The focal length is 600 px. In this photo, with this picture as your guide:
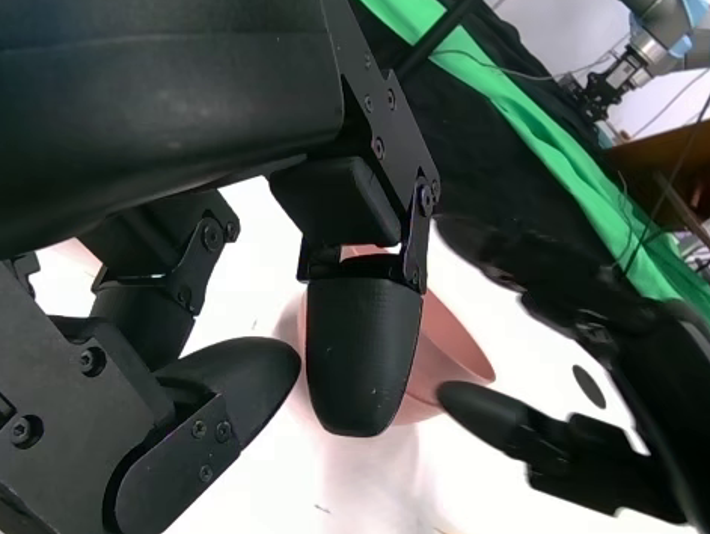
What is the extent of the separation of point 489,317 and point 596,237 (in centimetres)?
43.4

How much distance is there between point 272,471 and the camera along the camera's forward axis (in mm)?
282

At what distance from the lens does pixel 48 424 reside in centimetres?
8.0

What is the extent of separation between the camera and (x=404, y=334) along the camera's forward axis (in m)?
0.142

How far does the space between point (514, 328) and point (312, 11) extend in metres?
0.580

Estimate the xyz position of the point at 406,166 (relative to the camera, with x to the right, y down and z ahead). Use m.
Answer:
(0.011, -0.022, 0.135)

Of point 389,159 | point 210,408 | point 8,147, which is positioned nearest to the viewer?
point 8,147

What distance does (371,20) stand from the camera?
831 millimetres

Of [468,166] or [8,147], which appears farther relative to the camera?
[468,166]

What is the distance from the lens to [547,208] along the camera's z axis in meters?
0.934

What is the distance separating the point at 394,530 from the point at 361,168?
25.0cm

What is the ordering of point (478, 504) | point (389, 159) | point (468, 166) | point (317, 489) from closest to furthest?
point (389, 159), point (317, 489), point (478, 504), point (468, 166)

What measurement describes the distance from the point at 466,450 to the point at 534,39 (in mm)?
1917

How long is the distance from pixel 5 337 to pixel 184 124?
3.5 centimetres

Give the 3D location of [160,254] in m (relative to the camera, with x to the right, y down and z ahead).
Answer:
(-0.042, -0.003, 0.129)

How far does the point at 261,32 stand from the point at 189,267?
7.0 centimetres

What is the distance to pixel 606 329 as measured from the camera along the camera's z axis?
21.7 cm

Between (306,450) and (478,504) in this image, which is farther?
(478,504)

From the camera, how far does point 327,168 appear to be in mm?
122

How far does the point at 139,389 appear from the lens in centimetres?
9.4

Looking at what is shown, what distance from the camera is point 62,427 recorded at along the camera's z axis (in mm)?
81

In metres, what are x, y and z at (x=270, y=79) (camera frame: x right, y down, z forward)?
(-0.011, -0.025, 0.080)

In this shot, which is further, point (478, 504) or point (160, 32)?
point (478, 504)
